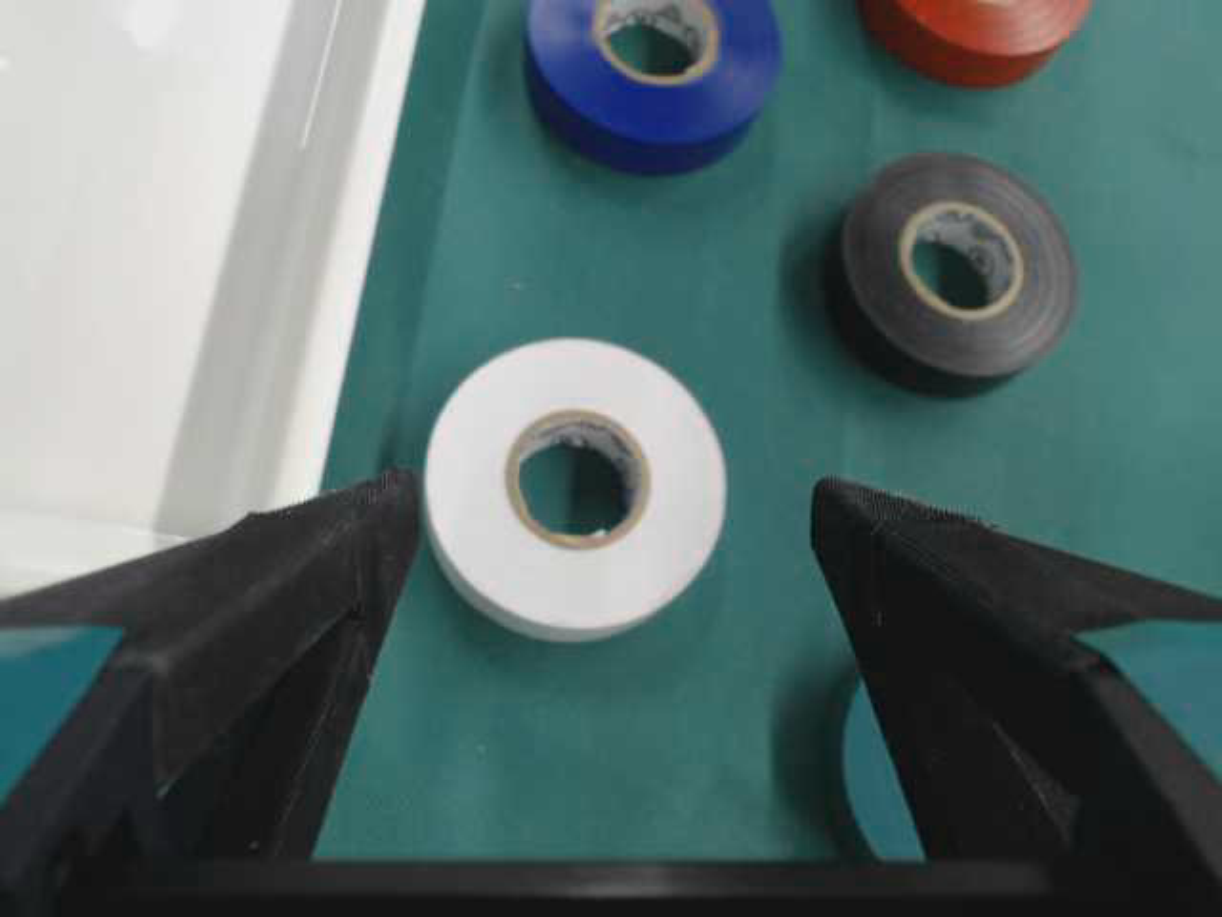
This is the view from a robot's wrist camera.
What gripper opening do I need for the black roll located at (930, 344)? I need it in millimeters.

68

